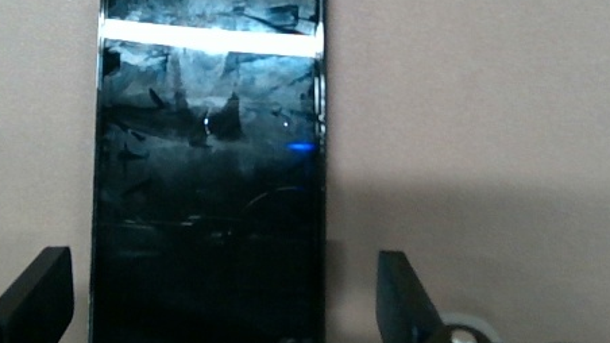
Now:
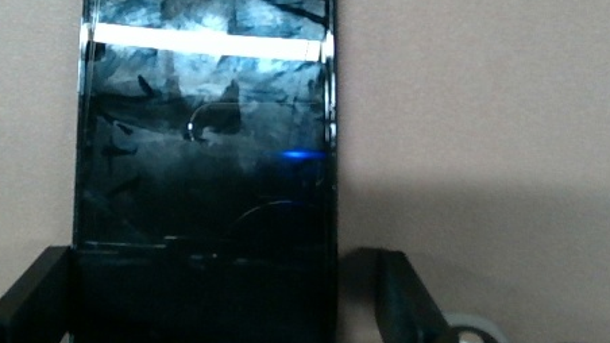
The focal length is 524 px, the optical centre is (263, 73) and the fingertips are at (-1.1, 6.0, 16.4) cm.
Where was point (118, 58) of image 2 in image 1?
[131, 73]
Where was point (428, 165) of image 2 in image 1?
[409, 169]
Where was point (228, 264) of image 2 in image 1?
[231, 257]
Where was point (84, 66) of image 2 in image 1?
[101, 81]
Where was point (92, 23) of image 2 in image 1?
[107, 42]
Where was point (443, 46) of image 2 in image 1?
[422, 62]
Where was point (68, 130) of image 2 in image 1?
[86, 136]
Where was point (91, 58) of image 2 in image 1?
[107, 73]
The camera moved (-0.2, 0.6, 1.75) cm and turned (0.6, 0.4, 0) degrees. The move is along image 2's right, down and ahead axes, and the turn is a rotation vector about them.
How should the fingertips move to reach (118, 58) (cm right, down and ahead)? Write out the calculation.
Same point in image 1: (131, 73)
Lens distortion: small
Without the rotation = (131, 73) rotated by (-0.6, -0.4, 0) degrees = (127, 78)
Disparity in y = 78 - 58 = 20 px
Pixels from centre = 78 - 73 = 5 px
Depth = (focal length · move down - pixels from centre · move ahead) / disparity = (524 · 0.6 - 5 · 1.75) / 20 = (314.4 - 8.75) / 20 = 305.65 / 20 = 15.3 cm
Right of the camera = (x - centre x) · depth / focal length = (118 - 263) · 15.3 / 524 = -4.2 cm
Down from the camera = (y - centre y) · depth / focal length = (58 - 73) · 15.3 / 524 = -0.4 cm
Offset = (right, down, depth) - fingertips = (-4.2, -0.4, 15.3) - (-1.1, 6.0, 16.4) = (-3.1, -6.4, -1.1) cm
Would the fingertips close on that exact spot? no
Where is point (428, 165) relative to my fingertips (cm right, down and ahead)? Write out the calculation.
Same point in image 1: (409, 169)
Lens distortion: small
Without the rotation = (409, 169) rotated by (-0.6, -0.4, 0) degrees = (405, 174)
Disparity in x = 405 - 428 = -23 px
Pixels from centre = 405 - 263 = 142 px
Depth = (focal length · move right - pixels from centre · move ahead) / disparity = (524 · (-0.2) - 142 · 1.75) / (-23) = (-104.8 - 248.5) / (-23) = -353.3 / (-23) = 15.4 cm
Right of the camera = (x - centre x) · depth / focal length = (428 - 263) · 15.4 / 524 = 4.8 cm
Down from the camera = (y - centre y) · depth / focal length = (165 - 73) · 15.4 / 524 = 2.7 cm
Offset = (right, down, depth) - fingertips = (4.8, 2.7, 15.4) - (-1.1, 6.0, 16.4) = (5.9, -3.3, -1.0) cm
Would the fingertips close on that exact spot? no
